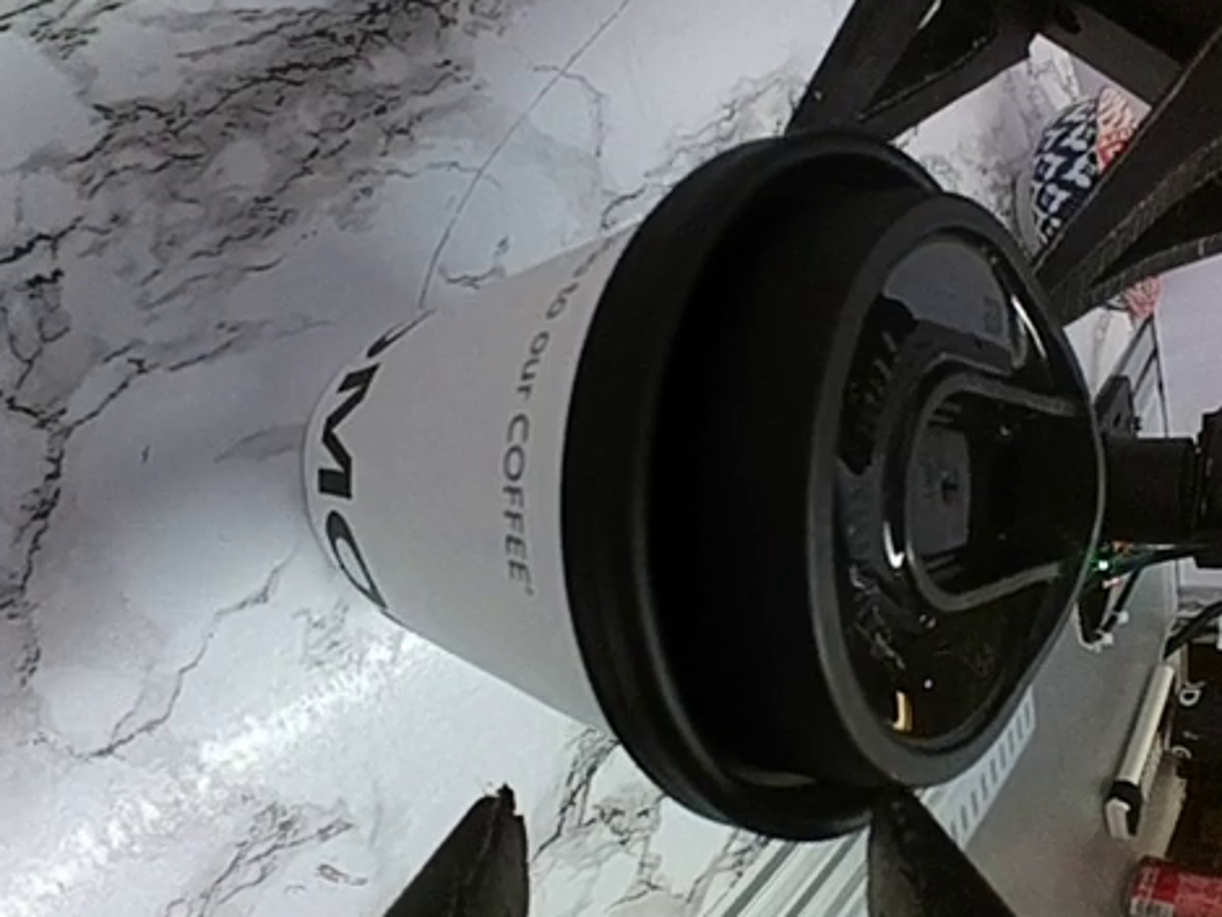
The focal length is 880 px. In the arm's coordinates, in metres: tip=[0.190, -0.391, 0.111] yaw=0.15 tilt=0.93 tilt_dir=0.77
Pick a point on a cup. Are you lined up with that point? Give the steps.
Cup: pixel (493, 483)
Going straight down, the gripper lands at: (328, 665)
Gap right in the picture: about -0.016 m (as if seen from straight overhead; perspective puts the point's pixel right of the landing spot)
Gap up in the picture: about 0.042 m
Picture right, in the arm's axes = (cos(yaw), sin(yaw)) = (cos(0.15), sin(0.15)) = (0.989, 0.149)
Picture up, in the arm's axes = (-sin(yaw), cos(yaw)) = (-0.149, 0.989)
Move = gap right * picture right + gap up * picture up = -0.016 * (0.989, 0.149) + 0.042 * (-0.149, 0.989) = (-0.022, 0.039) m
Target = tip + move = (0.190, -0.391) + (-0.022, 0.039) = (0.168, -0.352) m
Distance to move = sqrt((-0.022)^2 + 0.039^2) = 0.045 m
Lined up (within 0.02 m)? 0.045 >= 0.02, so no
